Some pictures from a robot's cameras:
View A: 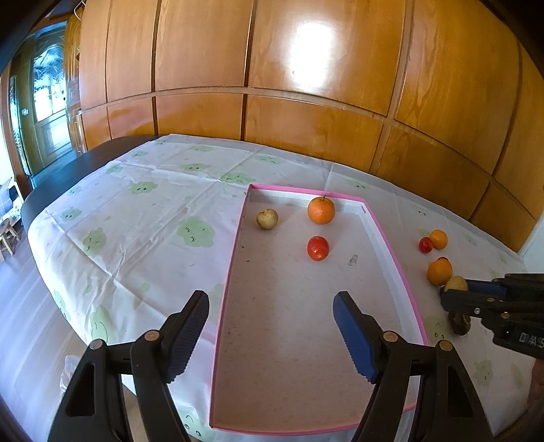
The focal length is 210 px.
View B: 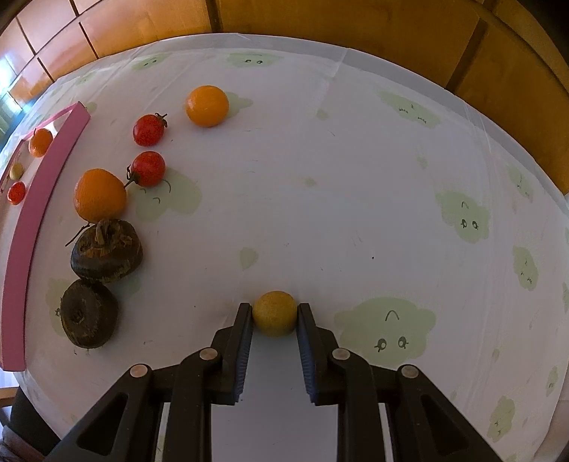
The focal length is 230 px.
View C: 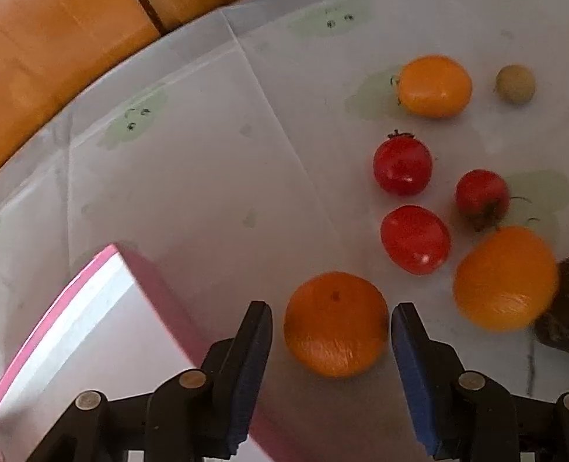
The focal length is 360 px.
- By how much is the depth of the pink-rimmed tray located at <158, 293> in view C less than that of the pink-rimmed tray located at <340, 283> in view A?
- 0.063m
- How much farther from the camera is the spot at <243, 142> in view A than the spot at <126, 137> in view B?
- 0.372m
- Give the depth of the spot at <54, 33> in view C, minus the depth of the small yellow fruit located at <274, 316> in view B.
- 0.144m
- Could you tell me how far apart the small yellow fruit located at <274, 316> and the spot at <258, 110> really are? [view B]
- Around 0.159m
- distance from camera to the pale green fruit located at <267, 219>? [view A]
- Around 0.257m
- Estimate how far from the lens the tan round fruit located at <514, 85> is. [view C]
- Around 0.152m
